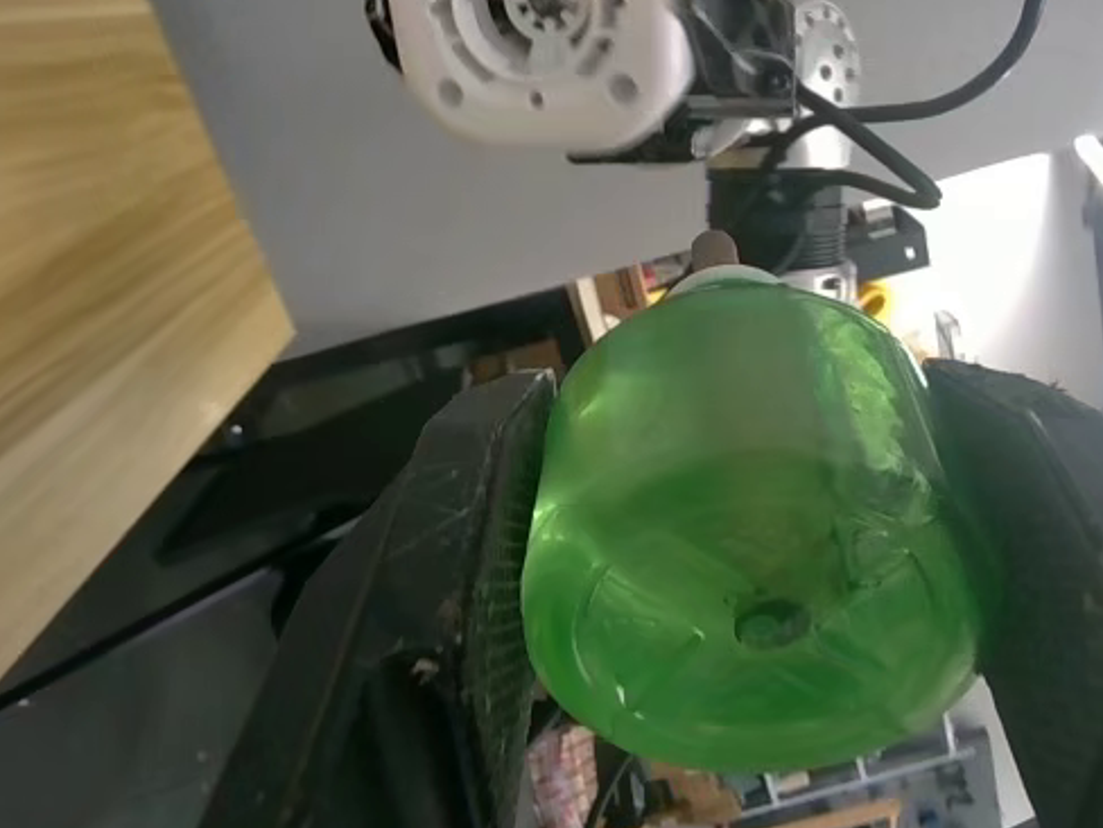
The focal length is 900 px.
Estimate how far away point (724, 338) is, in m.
0.09
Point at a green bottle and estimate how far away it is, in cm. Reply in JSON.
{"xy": [747, 589], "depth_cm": 8.3}
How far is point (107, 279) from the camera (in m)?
0.37
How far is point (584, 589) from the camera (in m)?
0.08
